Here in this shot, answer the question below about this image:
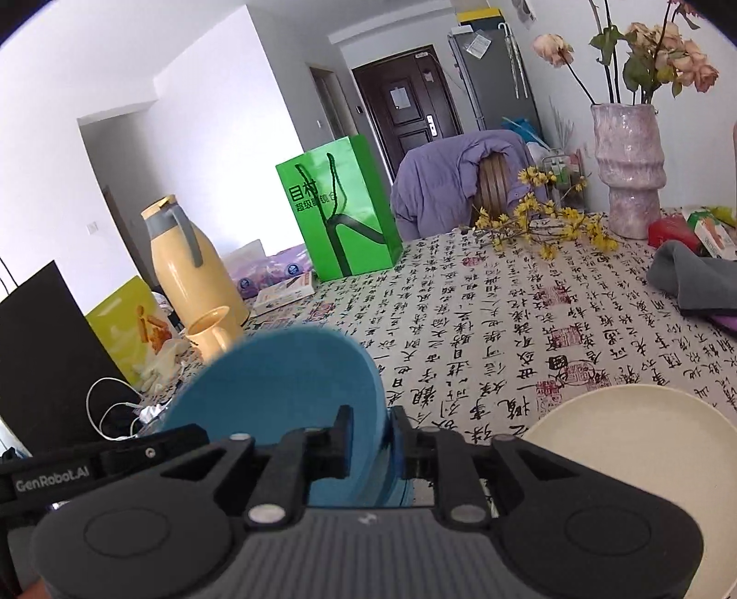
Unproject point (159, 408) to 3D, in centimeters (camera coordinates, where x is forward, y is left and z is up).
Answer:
(44.2, 32.0, -11.5)

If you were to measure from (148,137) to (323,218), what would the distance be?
3574 millimetres

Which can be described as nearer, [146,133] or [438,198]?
[438,198]

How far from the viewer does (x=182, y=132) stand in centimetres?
256.9

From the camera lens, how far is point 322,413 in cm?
18.7

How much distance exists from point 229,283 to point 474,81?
109.99 inches

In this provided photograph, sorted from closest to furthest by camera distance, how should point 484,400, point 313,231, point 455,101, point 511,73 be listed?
1. point 484,400
2. point 313,231
3. point 511,73
4. point 455,101

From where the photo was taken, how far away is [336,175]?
57.7cm

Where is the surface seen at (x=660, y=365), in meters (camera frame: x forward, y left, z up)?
(0.243, -0.284, -0.032)

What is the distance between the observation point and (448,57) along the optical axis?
10.755ft

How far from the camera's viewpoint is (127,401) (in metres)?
0.503

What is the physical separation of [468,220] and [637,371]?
3.260 ft

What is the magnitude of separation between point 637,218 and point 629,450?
44.5 cm

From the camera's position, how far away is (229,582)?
37 mm

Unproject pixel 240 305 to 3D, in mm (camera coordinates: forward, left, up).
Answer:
(663, 263, 56)

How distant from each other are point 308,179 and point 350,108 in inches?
153.53

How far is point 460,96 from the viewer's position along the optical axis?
358.2 centimetres

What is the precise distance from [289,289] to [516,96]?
2.770 metres

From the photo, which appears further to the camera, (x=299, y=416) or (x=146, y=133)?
(x=146, y=133)

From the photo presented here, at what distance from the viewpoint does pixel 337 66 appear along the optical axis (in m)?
3.376

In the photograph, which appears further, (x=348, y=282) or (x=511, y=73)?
(x=511, y=73)

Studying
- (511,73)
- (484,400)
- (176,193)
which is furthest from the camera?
(176,193)

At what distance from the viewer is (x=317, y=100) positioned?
281.7cm
